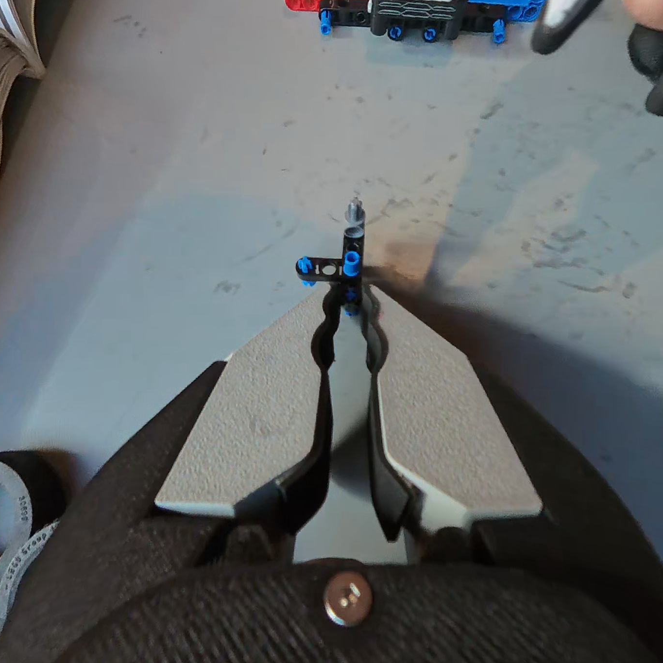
Input: What is the distance between the camera and the grey desk at pixel [169, 212]?
Output: 16.5cm.
Input: Find the real distance, not the image one, between the point at [315, 33] and the grey desk at pixel [169, 212].
Output: 11.1cm.
Input: i need the depth for the point at [194, 197]
Output: 16.6cm.
Input: how far the point at [647, 240] from the point at [194, 197]
Output: 19.0cm.
Input: What's the camera depth reading for the point at [461, 520]?
Output: 6.2cm.
Input: Which one is more distant from the lens: the point at [315, 33] or the point at [647, 240]?
Output: The point at [315, 33].
